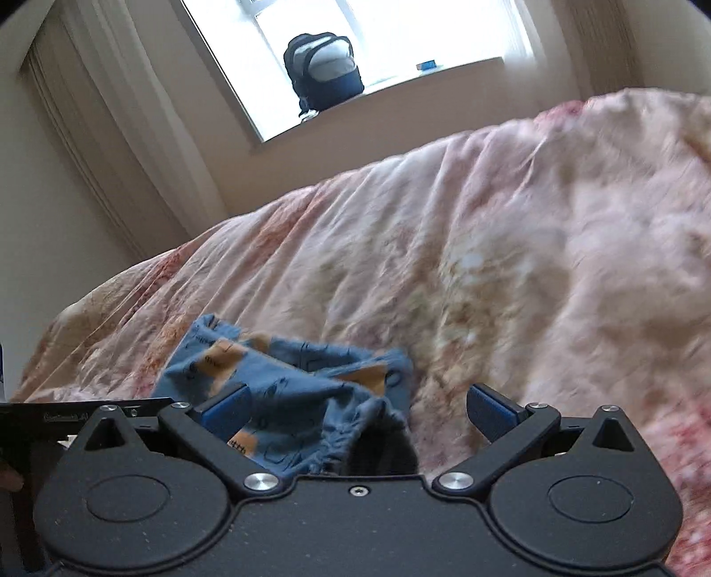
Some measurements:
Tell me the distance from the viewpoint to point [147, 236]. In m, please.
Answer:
1.831
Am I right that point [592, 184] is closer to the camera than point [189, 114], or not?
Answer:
Yes
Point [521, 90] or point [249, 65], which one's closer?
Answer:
point [521, 90]
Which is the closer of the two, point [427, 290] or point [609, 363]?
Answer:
point [609, 363]
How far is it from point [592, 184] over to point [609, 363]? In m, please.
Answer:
0.166
